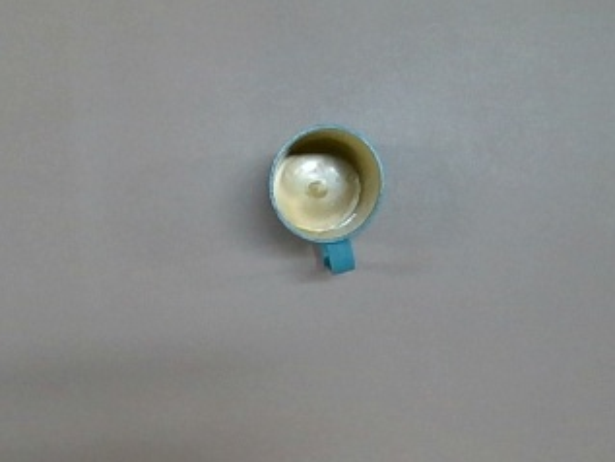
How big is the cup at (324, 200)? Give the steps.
True size ≈ 9.0 cm
Opposite edges: (294, 231), (373, 151)
Size in pixels = √((373 - 294)² + (231 - 151)²) = 112 px
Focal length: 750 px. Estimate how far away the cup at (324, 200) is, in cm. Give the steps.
Depth = focal length × true size / size in pixels = 750 × 9.0 / 112 = 60.3 cm
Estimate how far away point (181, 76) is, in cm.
61.6
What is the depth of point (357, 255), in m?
0.636
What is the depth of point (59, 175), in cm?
63.1
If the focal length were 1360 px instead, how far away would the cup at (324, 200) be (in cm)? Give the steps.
Depth = focal length × true size / size in pixels = 1360 × 9.0 / 112 = 109.3 cm
